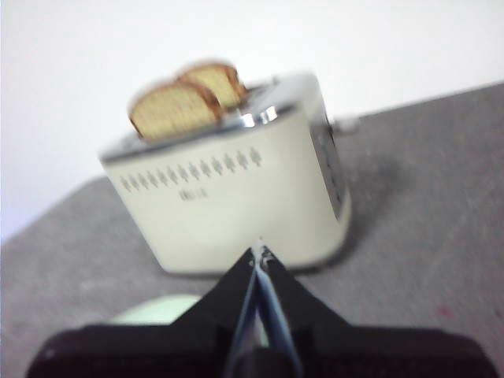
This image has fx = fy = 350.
Tell me: right or left, which direction moves the gripper toward the bread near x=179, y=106? -> left
In the direction the gripper is pointing, would moving 40 centimetres take the fingertips beyond the bread? -> Yes.
After a forward step of 30 centimetres, would the gripper's fingertips sit short of the boxy cream toaster? -> No.
Hey, if I want the gripper to line up with the bread, should it head down or up in the picture? -> up
Assuming the boxy cream toaster stays put, should the bread be carried down or up in the picture to reach it? -> down
